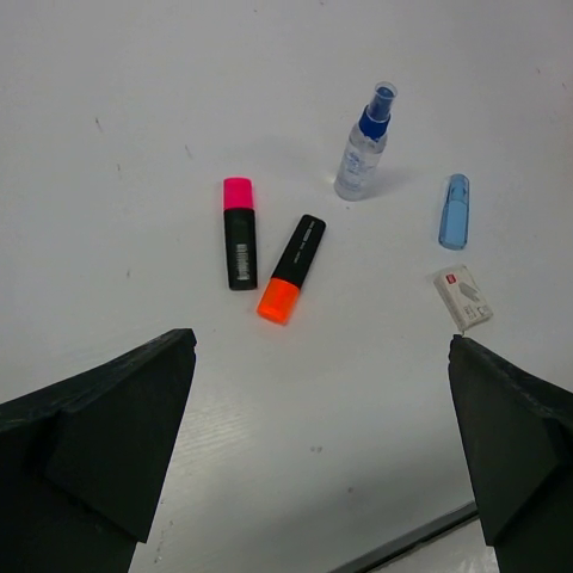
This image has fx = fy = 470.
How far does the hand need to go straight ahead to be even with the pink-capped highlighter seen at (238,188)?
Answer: approximately 0.254 m
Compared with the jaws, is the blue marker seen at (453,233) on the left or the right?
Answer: right
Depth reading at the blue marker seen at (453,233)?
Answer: approximately 0.449 m
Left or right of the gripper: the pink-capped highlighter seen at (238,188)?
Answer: left
